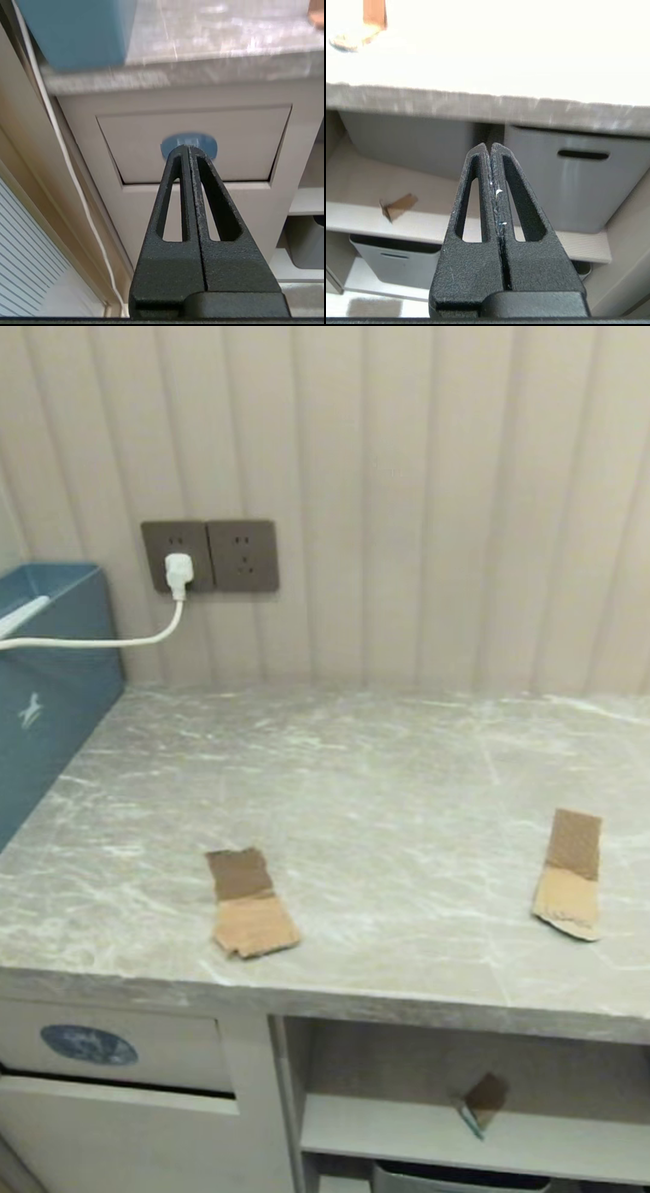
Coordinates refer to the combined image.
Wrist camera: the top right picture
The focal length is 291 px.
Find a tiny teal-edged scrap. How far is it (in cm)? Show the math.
Position in the image: (397, 207)
Opposite edges: (381, 212), (415, 204)
Size in the image = √((415 − 381)² + (212 − 204)²) = 35 px
Real size ≈ 7.8 cm
Distance from the camera = focal length × real size / size in the image = 291 × 7.8 / 35 = 64.9 cm
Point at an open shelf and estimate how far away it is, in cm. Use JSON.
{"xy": [365, 220], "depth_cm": 66.9}
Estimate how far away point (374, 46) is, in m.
0.35
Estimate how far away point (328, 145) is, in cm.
78.2
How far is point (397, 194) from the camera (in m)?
0.72
